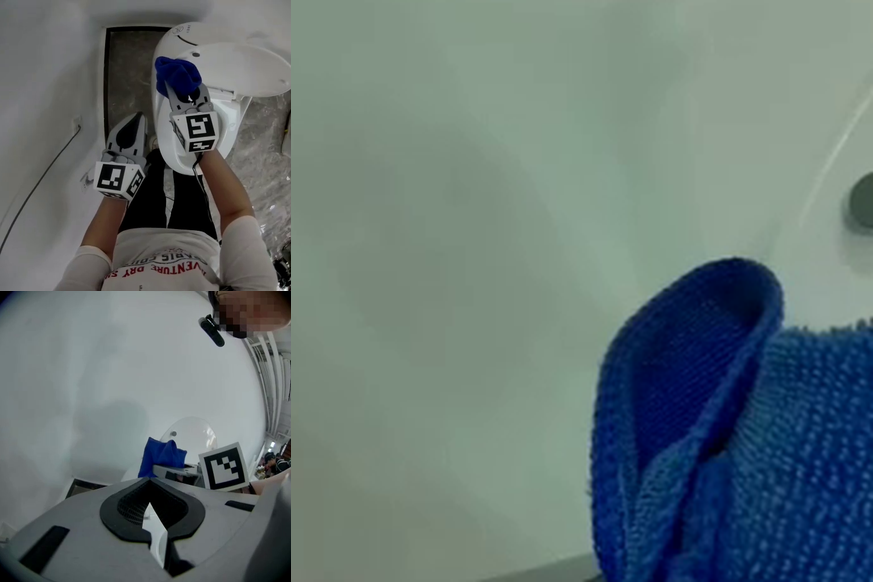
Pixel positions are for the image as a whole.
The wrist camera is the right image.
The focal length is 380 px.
How far does pixel (504, 434) lie from the point of view of this shot (centimetres)?
48.4 centimetres
Looking at this photo, what's the depth of pixel (813, 320) (centimetres)?
37.3 centimetres
Please compute the straight-line distance between pixel (418, 537) and pixel (504, 434). In centimetres, please.
16.0 centimetres
Distance of pixel (418, 537) from the lens (centimetres)?
40.2 centimetres
Judging from the image, how far is pixel (451, 378) from pixel (813, 320) (centimetres)?
42.6 centimetres
I'm trying to figure out how much farther back pixel (451, 378) is than pixel (824, 443). Any idea (centimetres)?
42.3 centimetres
What's the straight distance from pixel (824, 443) over to pixel (522, 380) (centimetres)?
48.9 centimetres
